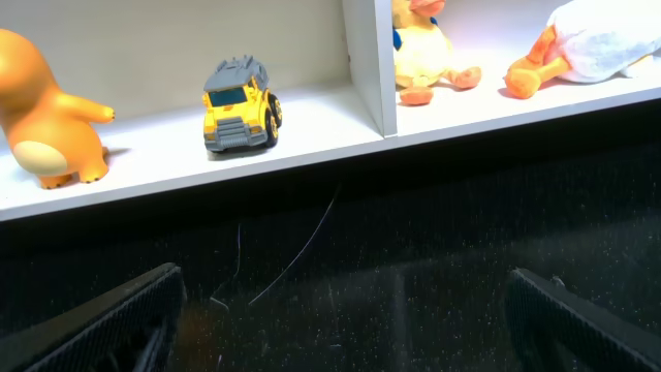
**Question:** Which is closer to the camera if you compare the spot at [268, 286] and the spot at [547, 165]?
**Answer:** The spot at [268, 286]

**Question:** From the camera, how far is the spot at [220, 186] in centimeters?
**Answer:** 46.2 centimetres

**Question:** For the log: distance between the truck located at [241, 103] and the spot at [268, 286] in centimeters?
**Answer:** 16.3 centimetres

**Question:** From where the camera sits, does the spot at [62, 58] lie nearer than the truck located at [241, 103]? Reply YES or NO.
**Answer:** NO

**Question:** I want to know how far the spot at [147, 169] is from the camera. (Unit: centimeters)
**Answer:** 32.0 centimetres

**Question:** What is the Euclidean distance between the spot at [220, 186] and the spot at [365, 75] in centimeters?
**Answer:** 24.7 centimetres

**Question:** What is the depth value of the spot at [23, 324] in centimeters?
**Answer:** 30.5 centimetres

